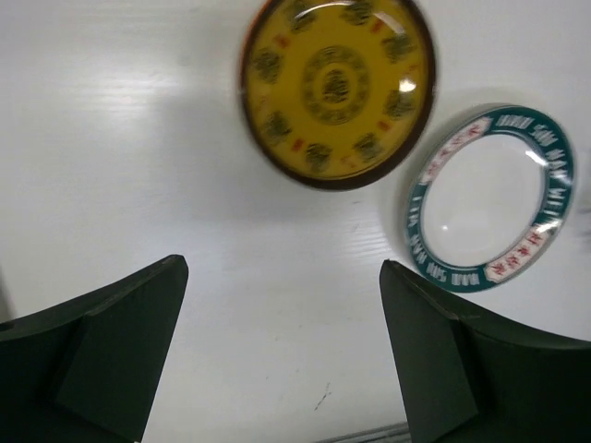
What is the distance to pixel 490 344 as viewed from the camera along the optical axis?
65 millimetres

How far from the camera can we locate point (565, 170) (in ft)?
1.12

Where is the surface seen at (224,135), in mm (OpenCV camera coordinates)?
(-54, -69, 279)

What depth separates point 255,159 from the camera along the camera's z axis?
0.29 meters

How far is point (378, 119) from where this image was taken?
286 millimetres

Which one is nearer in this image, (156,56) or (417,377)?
(417,377)

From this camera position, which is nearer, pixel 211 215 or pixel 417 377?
pixel 417 377

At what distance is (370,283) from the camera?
0.36m

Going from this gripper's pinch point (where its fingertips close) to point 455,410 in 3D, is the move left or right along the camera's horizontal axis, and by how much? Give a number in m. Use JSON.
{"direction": "right", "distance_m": 0.041}

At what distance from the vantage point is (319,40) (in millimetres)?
255

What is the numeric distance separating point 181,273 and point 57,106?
0.608 ft

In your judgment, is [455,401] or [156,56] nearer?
[455,401]

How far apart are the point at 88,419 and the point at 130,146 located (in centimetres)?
22.4

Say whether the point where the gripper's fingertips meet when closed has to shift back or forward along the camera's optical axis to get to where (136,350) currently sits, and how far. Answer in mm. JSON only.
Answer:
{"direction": "back", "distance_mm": 44}

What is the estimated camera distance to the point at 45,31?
231 mm

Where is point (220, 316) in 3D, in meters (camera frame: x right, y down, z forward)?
(-0.070, 0.084, 0.336)

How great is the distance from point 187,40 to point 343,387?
0.37 metres

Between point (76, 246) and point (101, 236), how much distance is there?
2.1 cm

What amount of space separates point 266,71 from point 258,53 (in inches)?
0.50

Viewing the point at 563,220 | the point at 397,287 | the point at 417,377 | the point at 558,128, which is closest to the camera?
the point at 417,377

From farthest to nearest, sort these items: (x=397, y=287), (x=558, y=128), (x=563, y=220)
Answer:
(x=563, y=220)
(x=558, y=128)
(x=397, y=287)

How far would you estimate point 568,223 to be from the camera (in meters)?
0.39

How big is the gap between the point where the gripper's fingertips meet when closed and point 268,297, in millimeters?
198

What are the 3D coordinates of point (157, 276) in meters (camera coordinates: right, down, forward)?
(-0.046, 0.017, 0.121)

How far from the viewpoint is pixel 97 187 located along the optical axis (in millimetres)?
271

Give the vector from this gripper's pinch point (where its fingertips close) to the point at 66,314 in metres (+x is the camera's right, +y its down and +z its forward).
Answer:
(-0.048, 0.004, -0.065)

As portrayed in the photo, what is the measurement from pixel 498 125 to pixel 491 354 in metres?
0.30
